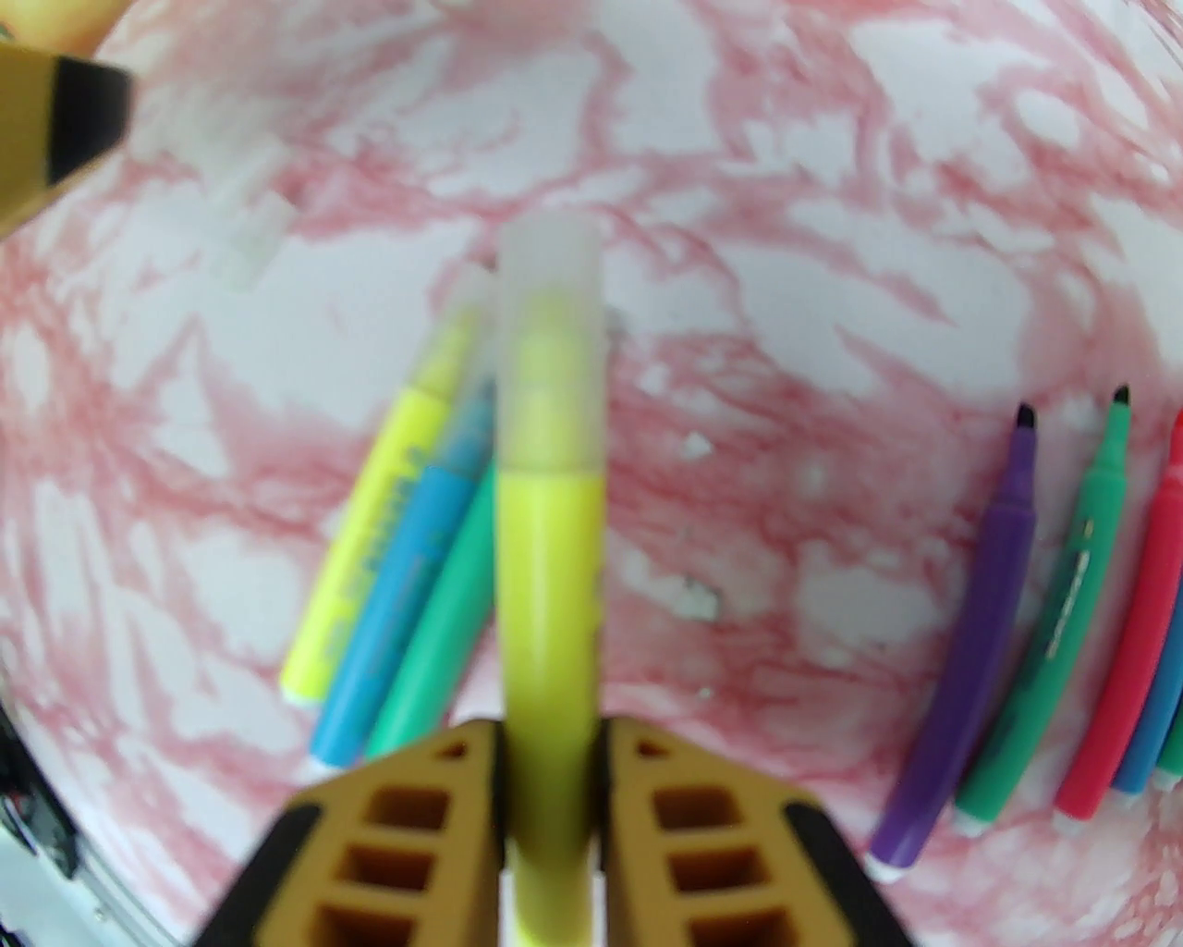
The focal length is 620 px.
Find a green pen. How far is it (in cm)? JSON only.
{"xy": [457, 609], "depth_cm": 14.3}
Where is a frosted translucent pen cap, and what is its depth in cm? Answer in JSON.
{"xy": [552, 330], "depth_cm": 8.0}
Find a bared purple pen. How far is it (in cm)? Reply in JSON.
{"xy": [958, 708], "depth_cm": 10.8}
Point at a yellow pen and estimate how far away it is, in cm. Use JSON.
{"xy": [400, 451], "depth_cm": 15.3}
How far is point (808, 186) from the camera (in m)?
0.145
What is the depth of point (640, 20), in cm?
16.6
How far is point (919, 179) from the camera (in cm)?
13.6
